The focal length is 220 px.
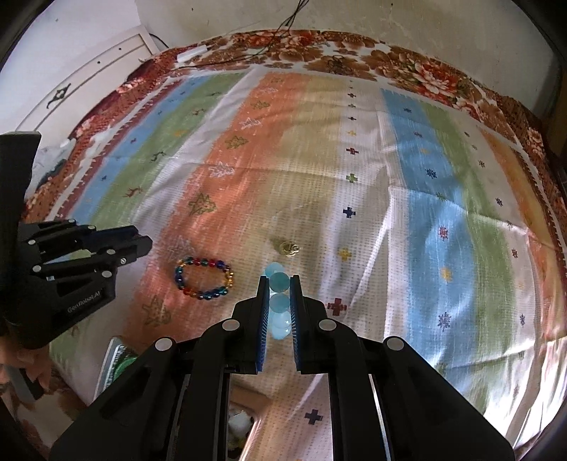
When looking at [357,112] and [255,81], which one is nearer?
[357,112]

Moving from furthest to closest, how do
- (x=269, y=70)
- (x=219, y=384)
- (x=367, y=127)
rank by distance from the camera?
(x=269, y=70) → (x=367, y=127) → (x=219, y=384)

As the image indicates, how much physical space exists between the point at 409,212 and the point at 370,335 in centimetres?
16.2

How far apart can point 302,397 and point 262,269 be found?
137 millimetres

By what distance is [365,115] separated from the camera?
36.7 centimetres

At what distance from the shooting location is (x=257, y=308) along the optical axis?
86 mm

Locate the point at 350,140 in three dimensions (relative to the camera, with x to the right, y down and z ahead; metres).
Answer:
(0.111, -0.151, 0.324)

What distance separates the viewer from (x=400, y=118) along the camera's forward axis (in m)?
0.37

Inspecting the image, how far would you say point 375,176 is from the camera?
280 mm

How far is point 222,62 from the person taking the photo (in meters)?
0.58

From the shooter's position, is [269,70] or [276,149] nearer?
[276,149]

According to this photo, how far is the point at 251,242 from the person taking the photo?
0.799 ft

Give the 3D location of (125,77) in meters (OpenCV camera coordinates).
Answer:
(-0.735, -0.724, 0.620)

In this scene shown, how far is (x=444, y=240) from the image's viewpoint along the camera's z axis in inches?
9.00

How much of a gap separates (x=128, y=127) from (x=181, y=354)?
23.43 inches

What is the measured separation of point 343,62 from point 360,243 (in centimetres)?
63.6

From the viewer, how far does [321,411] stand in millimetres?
144

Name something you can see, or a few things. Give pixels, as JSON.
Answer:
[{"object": "multicoloured bead bracelet", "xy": [203, 278]}, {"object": "white cabinet", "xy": [88, 84]}]
